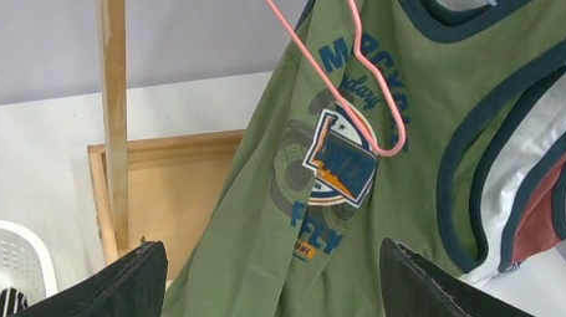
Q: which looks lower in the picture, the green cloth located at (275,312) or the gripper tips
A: In the picture, the green cloth located at (275,312) appears lower than the gripper tips.
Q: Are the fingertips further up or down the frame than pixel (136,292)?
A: In the frame, the fingertips appear further up.
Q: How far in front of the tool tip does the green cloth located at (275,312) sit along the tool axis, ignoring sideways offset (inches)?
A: Ignoring sideways offset, the green cloth located at (275,312) is ahead of the fingertips along the tool axis by 6.2 inches.
